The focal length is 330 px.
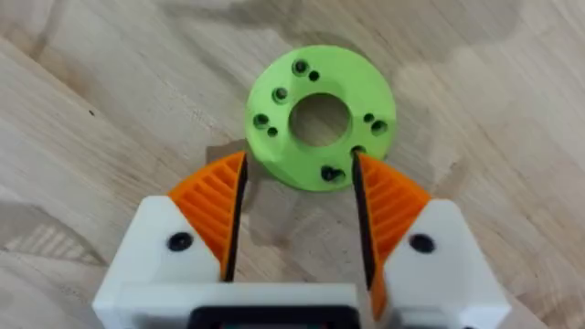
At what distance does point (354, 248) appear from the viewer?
0.24 meters

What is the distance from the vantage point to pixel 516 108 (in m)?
0.22

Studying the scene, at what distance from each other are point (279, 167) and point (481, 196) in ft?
0.47

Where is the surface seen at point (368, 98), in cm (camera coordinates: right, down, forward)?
(4.2, -3.6, 19.4)

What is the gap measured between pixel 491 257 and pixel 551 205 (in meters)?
0.06

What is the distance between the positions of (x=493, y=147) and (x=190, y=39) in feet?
0.68

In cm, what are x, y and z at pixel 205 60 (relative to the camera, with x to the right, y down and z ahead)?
(-5.7, -6.2, 20.7)

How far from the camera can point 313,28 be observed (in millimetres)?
202

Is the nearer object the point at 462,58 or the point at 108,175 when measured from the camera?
the point at 462,58

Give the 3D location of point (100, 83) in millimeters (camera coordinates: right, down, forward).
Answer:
(-124, -48, 211)

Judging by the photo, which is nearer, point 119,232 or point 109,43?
point 109,43

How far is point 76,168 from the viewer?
0.23 metres

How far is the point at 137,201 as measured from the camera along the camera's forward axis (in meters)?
0.23

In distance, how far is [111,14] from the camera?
199 mm

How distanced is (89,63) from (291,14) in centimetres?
12.9

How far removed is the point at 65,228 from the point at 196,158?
4.44 inches

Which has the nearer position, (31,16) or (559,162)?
(31,16)

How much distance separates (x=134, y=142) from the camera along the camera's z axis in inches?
8.74

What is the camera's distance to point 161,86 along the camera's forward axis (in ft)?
0.69

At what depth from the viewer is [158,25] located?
20.1 cm

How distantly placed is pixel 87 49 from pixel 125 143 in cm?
6.2
